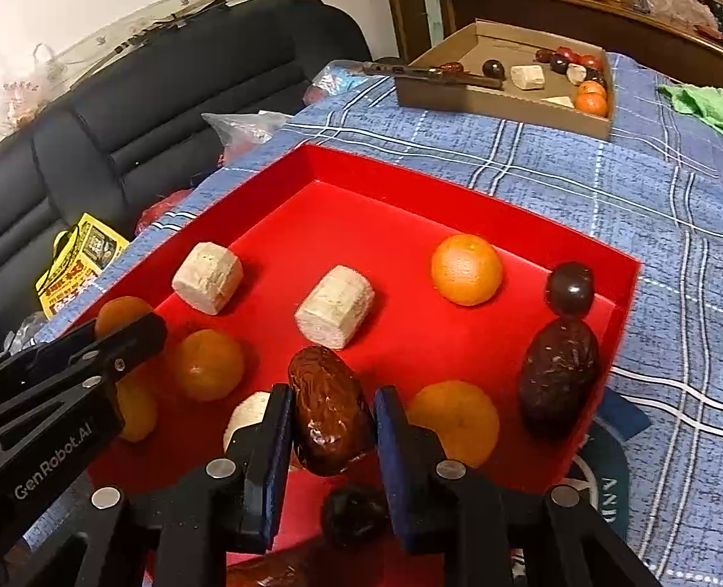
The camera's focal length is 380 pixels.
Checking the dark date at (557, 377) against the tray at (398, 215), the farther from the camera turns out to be the tray.
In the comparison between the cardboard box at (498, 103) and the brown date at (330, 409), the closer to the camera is the brown date.
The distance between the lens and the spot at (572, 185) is 9.7 in.
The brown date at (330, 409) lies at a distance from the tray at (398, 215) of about 6.5 in.
